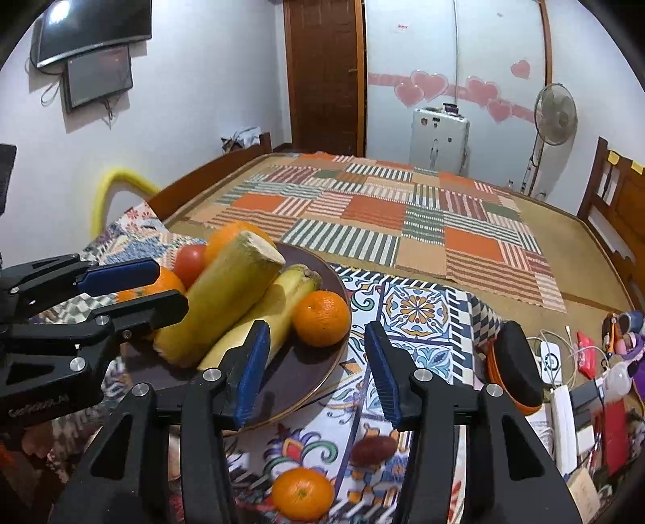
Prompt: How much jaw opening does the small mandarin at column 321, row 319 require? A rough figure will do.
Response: Maybe 4 centimetres.

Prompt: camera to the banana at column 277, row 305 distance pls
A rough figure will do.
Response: Somewhere near 16 centimetres.

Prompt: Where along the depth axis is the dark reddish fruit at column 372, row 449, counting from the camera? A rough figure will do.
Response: Its depth is about 11 centimetres.

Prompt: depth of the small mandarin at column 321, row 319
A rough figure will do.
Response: It's about 15 centimetres away.

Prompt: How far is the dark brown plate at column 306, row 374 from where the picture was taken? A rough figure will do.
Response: I'd say 15 centimetres.

